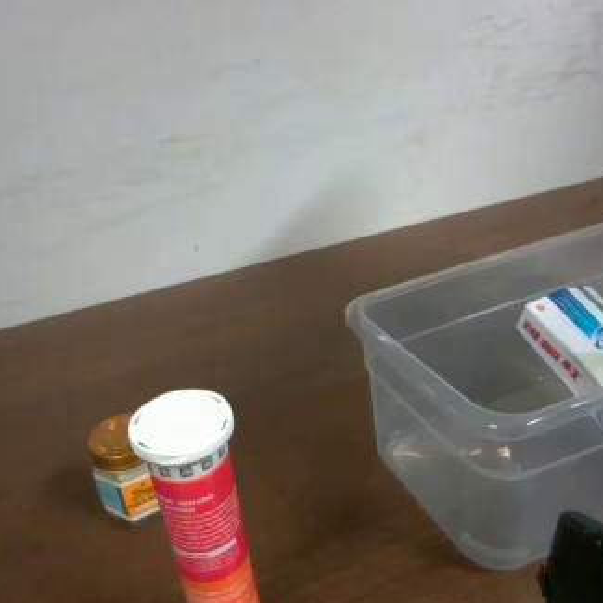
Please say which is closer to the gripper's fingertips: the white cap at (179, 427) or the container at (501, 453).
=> the white cap
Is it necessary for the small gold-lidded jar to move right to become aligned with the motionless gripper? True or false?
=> true
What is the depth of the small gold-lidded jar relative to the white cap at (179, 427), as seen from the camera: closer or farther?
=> farther
